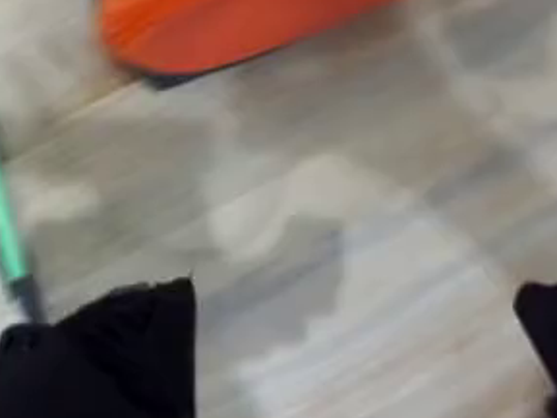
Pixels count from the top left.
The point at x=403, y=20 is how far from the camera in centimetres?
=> 47.6 centimetres
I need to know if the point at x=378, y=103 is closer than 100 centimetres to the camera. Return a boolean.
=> true
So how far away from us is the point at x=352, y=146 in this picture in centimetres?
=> 46.8 centimetres
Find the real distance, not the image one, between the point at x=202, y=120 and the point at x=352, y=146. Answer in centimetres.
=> 10.1 centimetres
